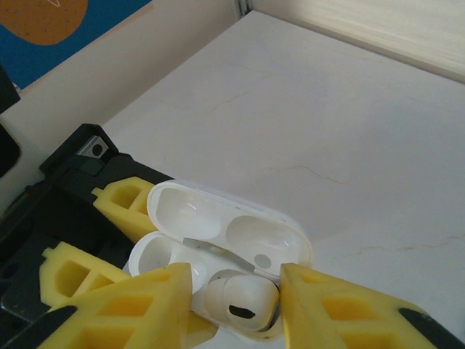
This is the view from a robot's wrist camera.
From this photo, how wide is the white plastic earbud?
The white plastic earbud: about 2.2cm.
